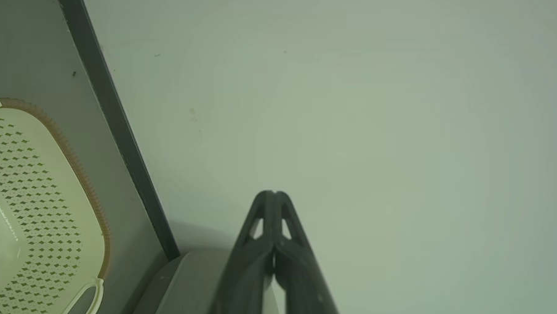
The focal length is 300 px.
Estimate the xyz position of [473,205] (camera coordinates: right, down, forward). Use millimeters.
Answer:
(436, 109, 665)

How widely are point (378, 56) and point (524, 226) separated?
19.91 inches

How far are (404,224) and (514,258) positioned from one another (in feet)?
0.903

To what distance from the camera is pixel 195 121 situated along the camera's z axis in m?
0.649

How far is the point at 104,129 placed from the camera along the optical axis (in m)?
0.671

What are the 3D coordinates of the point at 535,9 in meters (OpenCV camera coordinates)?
(0.425, -0.244, 0.514)

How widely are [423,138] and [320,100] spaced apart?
0.732 ft

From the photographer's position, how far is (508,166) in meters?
0.625

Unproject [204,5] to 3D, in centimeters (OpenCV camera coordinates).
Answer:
(-13.4, -27.1, 56.0)

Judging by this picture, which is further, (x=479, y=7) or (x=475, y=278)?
(x=475, y=278)

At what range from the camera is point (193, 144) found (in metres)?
0.670

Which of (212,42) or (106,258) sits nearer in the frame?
(106,258)

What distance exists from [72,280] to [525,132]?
859 mm

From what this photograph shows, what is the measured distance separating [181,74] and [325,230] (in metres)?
0.482

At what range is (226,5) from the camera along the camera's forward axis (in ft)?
1.834

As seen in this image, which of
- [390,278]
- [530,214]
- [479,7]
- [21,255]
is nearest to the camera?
[21,255]

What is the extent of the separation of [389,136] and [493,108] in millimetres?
194

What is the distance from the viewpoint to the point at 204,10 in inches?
22.18

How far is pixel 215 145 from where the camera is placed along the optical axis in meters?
0.668

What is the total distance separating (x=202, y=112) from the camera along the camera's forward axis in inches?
25.19

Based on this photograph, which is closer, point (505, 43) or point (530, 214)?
point (505, 43)

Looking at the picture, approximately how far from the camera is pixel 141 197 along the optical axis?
748 millimetres

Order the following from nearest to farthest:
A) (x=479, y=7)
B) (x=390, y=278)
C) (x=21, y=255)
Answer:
(x=21, y=255) → (x=479, y=7) → (x=390, y=278)
